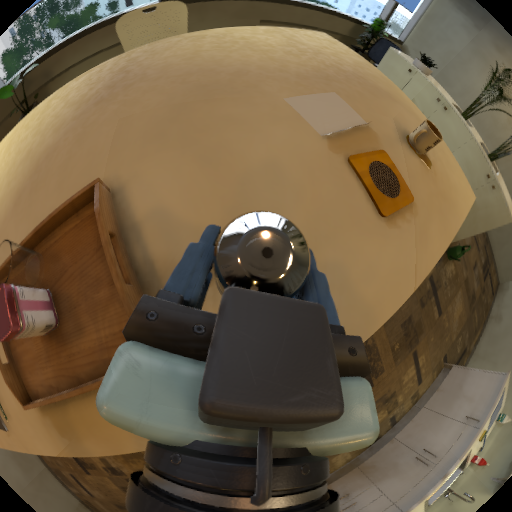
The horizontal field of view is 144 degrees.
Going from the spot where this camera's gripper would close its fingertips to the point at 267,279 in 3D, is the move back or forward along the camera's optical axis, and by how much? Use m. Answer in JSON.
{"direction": "back", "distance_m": 0.059}

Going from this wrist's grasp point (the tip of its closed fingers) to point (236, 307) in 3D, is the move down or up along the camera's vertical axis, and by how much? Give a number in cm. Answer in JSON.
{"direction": "down", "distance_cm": 1.7}

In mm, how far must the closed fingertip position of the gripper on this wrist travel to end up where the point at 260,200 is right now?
190

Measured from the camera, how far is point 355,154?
37.3cm

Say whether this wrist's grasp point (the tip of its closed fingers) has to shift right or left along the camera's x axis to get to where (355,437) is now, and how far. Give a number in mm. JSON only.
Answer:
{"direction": "right", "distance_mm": 30}

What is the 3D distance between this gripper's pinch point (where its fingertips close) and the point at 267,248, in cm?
5.8

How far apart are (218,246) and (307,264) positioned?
0.160ft

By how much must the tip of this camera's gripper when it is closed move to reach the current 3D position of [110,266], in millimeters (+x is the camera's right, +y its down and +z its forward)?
(-189, 18, 58)

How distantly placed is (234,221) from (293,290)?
0.049 meters

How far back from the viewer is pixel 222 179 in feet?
1.069

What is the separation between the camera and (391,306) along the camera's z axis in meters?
0.325

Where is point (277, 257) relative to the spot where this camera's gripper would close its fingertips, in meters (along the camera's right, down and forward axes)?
(0.010, 0.005, -0.057)

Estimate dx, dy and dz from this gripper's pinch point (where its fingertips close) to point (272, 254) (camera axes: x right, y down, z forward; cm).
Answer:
(0.7, 0.3, -5.8)

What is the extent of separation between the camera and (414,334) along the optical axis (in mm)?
1376

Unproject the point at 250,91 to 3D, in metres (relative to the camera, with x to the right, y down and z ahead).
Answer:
(-0.014, -0.404, 0.385)

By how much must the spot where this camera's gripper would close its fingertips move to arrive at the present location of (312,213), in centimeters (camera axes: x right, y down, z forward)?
(9.6, -6.9, 17.8)

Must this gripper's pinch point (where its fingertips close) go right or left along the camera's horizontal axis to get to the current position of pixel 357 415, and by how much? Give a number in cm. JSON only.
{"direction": "right", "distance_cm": 3.3}

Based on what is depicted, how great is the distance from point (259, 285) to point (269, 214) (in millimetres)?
40

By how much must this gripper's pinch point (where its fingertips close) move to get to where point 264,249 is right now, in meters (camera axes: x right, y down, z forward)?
(0.003, 0.001, -0.058)

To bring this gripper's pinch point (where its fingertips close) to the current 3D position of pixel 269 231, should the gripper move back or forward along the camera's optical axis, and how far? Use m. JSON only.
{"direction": "back", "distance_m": 0.055}
